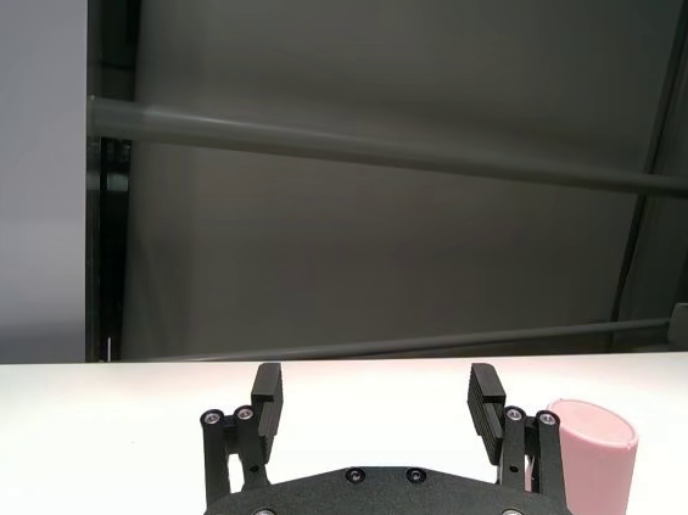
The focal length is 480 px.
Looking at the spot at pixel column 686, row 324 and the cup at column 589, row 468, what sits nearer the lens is the cup at column 589, row 468.
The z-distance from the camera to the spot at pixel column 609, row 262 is 53 inches.
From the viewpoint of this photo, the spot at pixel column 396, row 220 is 40 inches away.
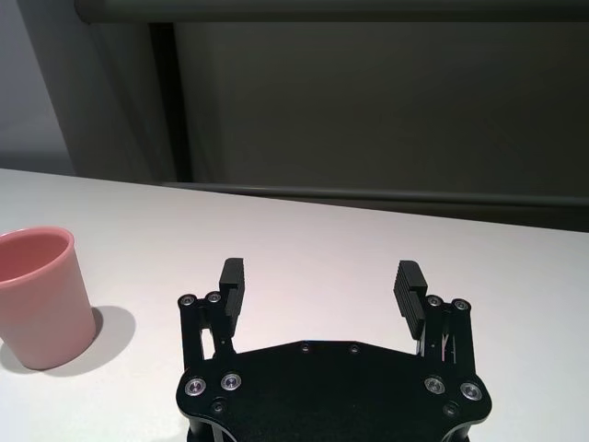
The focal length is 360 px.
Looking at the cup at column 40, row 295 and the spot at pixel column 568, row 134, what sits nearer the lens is the cup at column 40, row 295.
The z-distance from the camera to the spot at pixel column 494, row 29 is 29 inches.
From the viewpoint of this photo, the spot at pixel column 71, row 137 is 24 inches away.
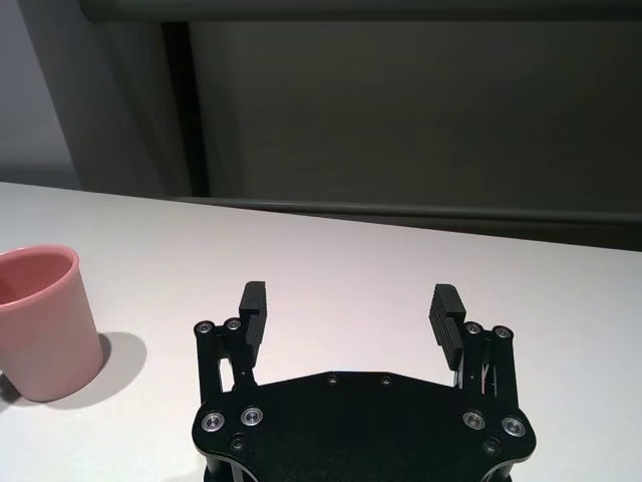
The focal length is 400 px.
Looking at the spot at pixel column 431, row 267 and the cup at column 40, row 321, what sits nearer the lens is the cup at column 40, row 321.
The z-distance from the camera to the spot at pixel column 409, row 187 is 37 inches.
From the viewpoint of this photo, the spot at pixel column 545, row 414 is 10 inches away.
